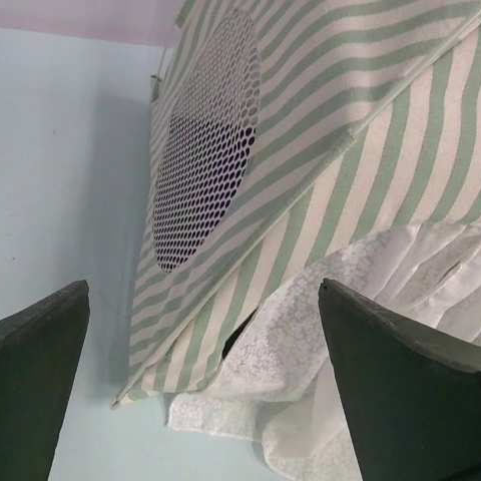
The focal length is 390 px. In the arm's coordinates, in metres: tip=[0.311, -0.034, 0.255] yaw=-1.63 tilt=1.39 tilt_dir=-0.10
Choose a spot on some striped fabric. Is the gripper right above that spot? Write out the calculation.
Striped fabric: at (393, 110)
Where the gripper would land: (177, 344)
Gap right in the image ≈ 0.071 m
Gap up in the image ≈ 0.063 m
Image right, in the arm's axes = (cos(yaw), sin(yaw)) = (cos(-1.63), sin(-1.63)) = (-0.059, -0.998)
Image up, in the arm's axes = (-sin(yaw), cos(yaw)) = (0.998, -0.059)
Move = gap right · image right + gap up · image up = 0.071 · (-0.059, -0.998) + 0.063 · (0.998, -0.059) = (0.059, -0.075) m
New position = tip + move = (0.311, -0.034) + (0.059, -0.075) = (0.370, -0.109) m
Distance to move = √(0.059² + (-0.075)²) = 0.095 m
Lined up (within 0.02 m)? 0.095 ≥ 0.02, so no
